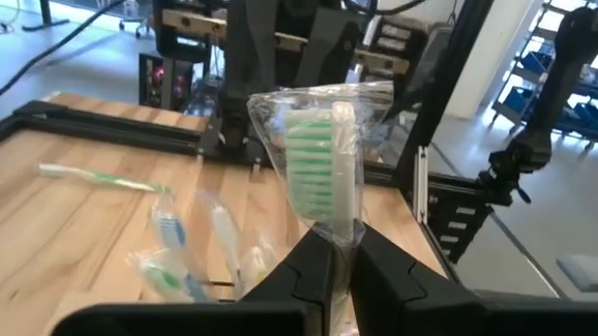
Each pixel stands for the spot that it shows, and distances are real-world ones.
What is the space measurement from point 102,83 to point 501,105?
442.0 cm

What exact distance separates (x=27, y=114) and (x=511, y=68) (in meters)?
4.794

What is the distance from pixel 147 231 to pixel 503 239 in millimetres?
2408

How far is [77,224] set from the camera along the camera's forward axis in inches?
17.34

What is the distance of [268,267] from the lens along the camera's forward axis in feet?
0.651

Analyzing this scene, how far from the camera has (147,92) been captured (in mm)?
2371

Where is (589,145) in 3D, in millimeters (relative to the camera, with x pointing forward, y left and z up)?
(4433, -4003, 315)

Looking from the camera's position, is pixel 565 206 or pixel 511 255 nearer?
pixel 511 255

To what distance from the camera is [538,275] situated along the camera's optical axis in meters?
1.950

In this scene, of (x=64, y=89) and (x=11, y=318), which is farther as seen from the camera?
(x=64, y=89)

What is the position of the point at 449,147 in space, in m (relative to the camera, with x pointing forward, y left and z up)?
(3.399, -1.556, 0.213)

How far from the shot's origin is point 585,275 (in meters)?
0.711

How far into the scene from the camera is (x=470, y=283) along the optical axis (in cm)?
176.7

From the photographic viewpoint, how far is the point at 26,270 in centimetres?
37.0

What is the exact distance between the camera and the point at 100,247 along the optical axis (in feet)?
1.371

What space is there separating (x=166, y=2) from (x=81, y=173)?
40.1 cm

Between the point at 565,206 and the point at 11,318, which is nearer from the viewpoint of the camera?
the point at 11,318
